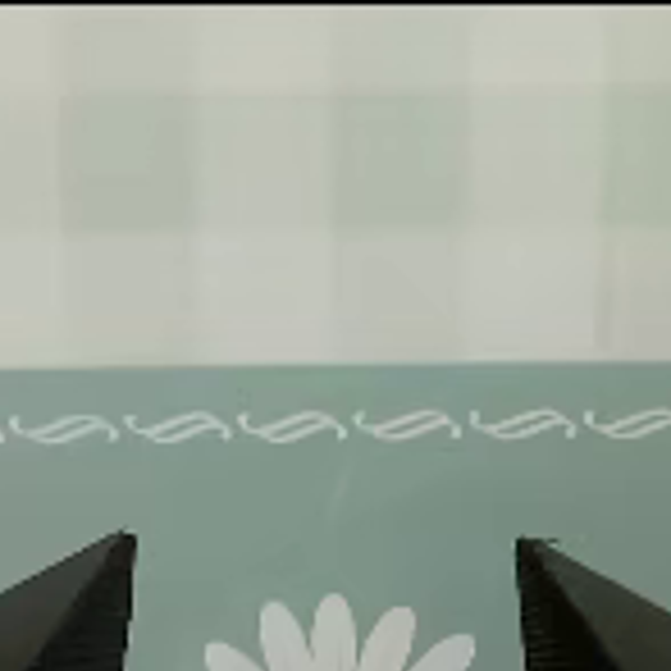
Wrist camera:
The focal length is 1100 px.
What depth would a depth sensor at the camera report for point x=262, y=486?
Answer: 33.1 cm
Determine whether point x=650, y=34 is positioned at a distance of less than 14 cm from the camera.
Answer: nope
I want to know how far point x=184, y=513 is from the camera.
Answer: 33.3 cm
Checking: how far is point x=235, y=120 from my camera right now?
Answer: 31.8 cm
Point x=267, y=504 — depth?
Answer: 33.2 cm
